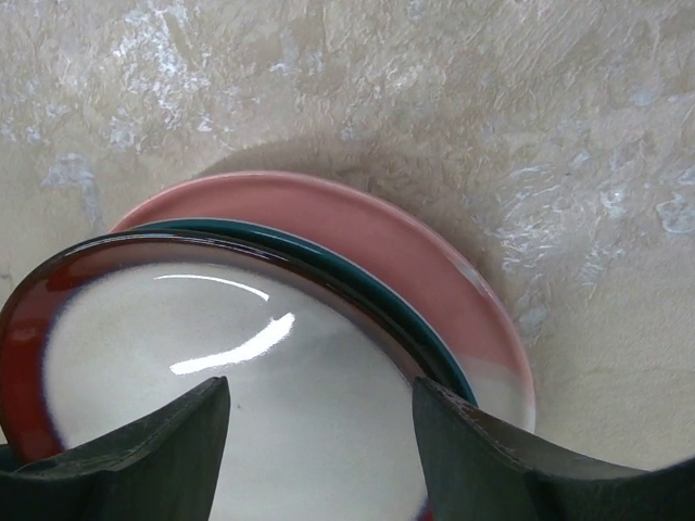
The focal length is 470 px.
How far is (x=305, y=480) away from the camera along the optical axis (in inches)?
8.01

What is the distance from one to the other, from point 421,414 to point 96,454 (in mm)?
86

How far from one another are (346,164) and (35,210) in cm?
16.6

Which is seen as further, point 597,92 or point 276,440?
point 276,440

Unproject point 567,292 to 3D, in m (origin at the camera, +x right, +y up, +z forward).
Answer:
(0.089, -0.013, 0.196)

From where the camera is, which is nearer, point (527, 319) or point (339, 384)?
point (339, 384)

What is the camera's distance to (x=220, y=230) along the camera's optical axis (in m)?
0.16

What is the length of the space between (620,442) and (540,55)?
0.17 meters

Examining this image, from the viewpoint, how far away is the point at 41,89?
20.6 centimetres

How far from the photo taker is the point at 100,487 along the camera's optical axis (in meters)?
0.06

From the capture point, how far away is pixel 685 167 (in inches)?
6.64

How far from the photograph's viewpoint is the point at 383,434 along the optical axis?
18.4cm

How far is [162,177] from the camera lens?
212 millimetres

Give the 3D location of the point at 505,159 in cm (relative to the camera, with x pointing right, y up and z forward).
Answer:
(5.9, 3.8, 18.0)

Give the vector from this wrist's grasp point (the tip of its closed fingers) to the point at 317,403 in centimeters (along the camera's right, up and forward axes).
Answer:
(-0.3, -1.8, 3.9)

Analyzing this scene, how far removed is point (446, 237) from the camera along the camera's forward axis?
197 millimetres

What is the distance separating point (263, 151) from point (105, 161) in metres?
0.08

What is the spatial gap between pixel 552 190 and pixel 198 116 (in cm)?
14.5

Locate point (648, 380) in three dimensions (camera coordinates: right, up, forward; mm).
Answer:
(128, -51, 204)

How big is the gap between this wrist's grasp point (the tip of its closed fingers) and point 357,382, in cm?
3.4

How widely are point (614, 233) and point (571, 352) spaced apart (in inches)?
2.16

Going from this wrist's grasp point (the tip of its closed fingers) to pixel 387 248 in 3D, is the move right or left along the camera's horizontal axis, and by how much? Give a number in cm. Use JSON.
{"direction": "right", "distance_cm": 2.4}

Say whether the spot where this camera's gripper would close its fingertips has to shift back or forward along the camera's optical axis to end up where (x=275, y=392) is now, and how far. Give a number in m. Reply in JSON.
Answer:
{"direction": "forward", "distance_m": 0.042}

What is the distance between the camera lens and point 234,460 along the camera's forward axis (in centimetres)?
21.1
